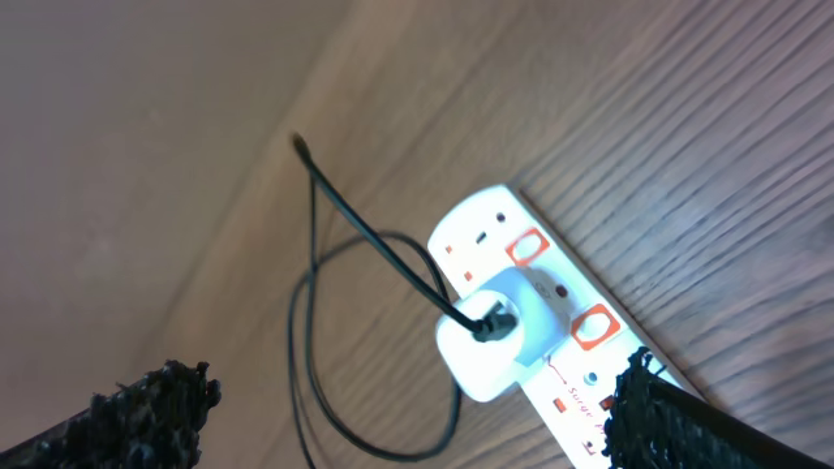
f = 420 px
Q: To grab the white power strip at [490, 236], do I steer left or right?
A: right
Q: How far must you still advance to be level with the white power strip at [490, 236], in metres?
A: ~0.158 m
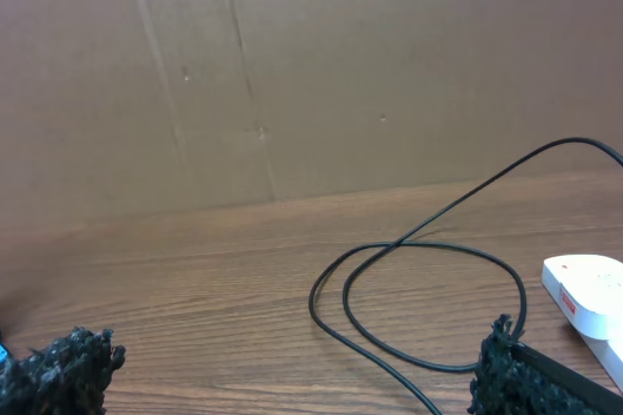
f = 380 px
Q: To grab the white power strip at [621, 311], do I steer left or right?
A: right
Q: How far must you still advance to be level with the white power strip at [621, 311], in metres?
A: ~0.131 m
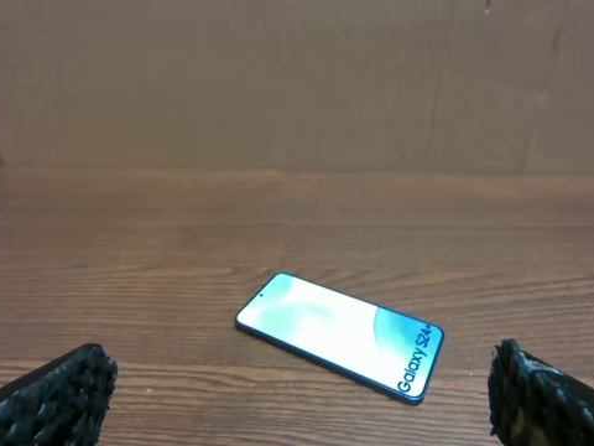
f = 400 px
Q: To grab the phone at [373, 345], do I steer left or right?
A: right
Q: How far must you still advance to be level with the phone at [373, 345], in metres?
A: ~0.165 m
